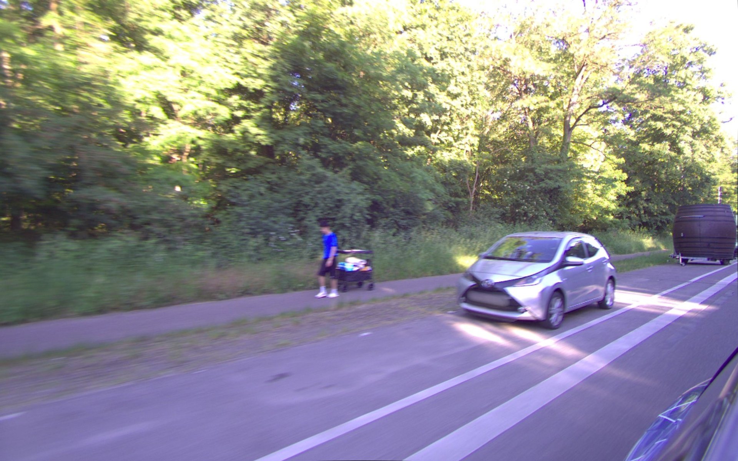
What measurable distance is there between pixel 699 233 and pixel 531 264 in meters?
17.4

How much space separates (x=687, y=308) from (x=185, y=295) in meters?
9.72

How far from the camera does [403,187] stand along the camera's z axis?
1334 centimetres

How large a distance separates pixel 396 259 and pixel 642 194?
34686 mm

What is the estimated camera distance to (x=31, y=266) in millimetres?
7364

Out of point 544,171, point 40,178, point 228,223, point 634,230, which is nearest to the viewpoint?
point 40,178

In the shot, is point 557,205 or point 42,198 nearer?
point 42,198

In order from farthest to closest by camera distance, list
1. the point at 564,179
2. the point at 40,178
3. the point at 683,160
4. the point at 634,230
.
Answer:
the point at 683,160, the point at 634,230, the point at 564,179, the point at 40,178

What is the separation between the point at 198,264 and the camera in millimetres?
8292

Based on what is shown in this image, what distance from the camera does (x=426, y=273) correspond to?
1254cm

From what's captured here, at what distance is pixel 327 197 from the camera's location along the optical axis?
11.5m

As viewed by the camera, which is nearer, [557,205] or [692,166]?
[557,205]

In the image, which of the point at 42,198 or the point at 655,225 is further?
the point at 655,225

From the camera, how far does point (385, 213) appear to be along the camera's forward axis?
1430 cm

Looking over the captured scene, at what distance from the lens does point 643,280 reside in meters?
11.1

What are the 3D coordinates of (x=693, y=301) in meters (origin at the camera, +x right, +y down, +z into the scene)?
(6.81, 1.49, 7.88)

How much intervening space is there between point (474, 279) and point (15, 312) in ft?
24.1

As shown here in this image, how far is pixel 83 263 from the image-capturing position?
683 cm

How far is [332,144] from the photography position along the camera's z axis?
491 inches

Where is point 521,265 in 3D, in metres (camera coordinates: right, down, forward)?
(2.48, 0.59, 5.99)

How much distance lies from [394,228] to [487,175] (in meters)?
19.9

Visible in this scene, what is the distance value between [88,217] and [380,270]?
288 inches

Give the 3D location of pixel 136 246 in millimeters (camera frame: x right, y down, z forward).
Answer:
(-4989, 430, 8352)
